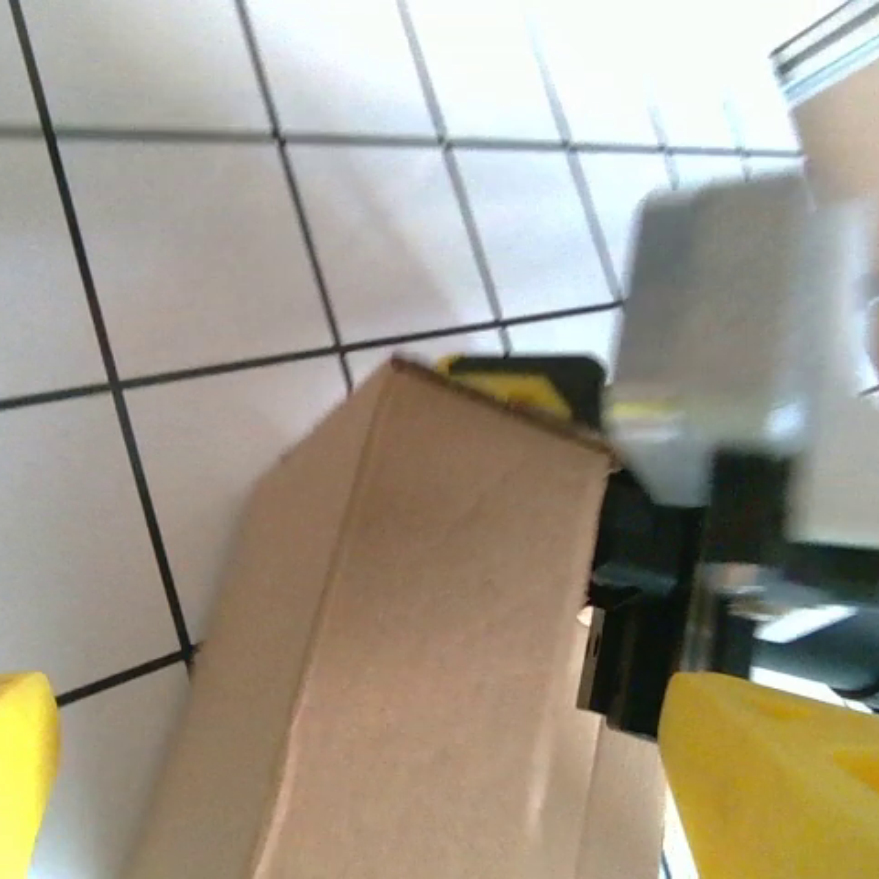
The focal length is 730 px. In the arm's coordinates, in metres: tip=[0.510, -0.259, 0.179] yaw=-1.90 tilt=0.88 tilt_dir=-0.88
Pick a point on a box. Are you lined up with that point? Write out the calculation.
Box: at (383, 727)
Spot straight below the gripper: (68, 661)
Error right in the image ~ 0.023 m
Error up in the image ~ -0.007 m
Image right, in the arm's axes = (cos(yaw), sin(yaw)) = (cos(-1.90), sin(-1.90)) = (-0.323, -0.946)
Image up, in the arm's axes = (-sin(yaw), cos(yaw)) = (0.946, -0.323)
Move = error right * image right + error up * image up = 0.023 * (-0.323, -0.946) + (-0.007) * (0.946, -0.323) = (-0.014, -0.019) m
Target = tip + move = (0.510, -0.259) + (-0.014, -0.019) = (0.496, -0.278) m
Length of the move = sqrt((-0.014)**2 + (-0.019)**2) = 0.024 m
Lined up (within 0.02 m)? 0.024 >= 0.02, so no
